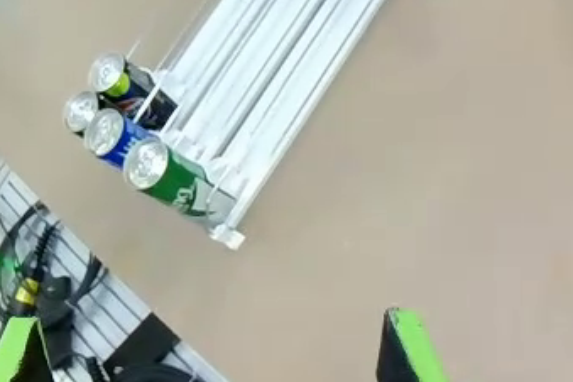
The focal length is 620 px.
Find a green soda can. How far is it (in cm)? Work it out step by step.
Position in the image: (156, 169)
Opposite edges: (166, 202), (192, 162)
Apparent size = √((192 − 166)² + (202 − 162)²) = 48 px
Real size ≈ 4.6 cm
Distance = focal length × real size / apparent size = 620 × 4.6 / 48 = 59.4 cm
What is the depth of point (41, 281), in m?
0.982
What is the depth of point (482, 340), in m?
0.489
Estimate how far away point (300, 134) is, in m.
0.670
